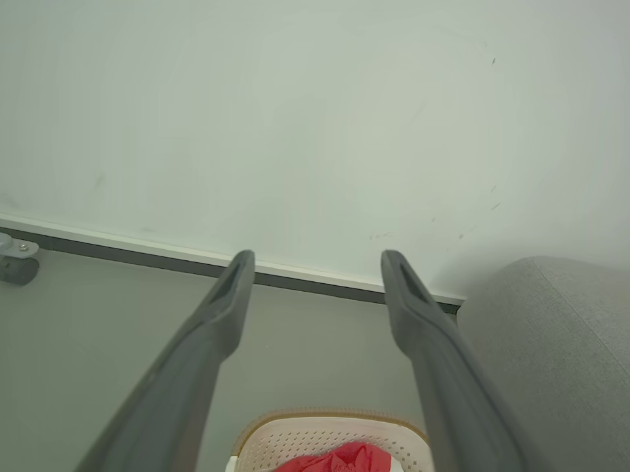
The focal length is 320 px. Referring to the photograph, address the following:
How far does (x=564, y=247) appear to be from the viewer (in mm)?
772

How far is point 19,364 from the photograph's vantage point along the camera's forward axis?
470 millimetres

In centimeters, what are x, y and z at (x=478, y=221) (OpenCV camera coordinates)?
(36.4, -3.2, 70.5)

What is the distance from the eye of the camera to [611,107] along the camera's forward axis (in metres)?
0.58

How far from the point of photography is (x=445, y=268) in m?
0.78

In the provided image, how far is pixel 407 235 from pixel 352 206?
5.92 inches

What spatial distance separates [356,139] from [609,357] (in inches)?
20.61

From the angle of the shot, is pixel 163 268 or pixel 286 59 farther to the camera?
pixel 163 268

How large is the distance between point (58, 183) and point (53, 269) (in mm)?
178

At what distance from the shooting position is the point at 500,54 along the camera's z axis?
20.32 inches

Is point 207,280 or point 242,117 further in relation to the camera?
point 207,280

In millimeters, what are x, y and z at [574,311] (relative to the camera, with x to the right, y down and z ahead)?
(431, 125, 506)

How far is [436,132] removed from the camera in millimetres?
582

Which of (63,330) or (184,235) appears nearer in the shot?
(63,330)

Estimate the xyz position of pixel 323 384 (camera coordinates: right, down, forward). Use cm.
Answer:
(1.8, 29.4, 61.3)

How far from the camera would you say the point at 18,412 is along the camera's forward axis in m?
0.42

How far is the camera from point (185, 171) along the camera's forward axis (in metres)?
0.58

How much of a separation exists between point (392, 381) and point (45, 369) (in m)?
0.63

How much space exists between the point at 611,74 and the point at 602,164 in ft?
0.61

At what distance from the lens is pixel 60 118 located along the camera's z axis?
0.51 metres

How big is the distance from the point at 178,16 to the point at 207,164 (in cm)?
22.4
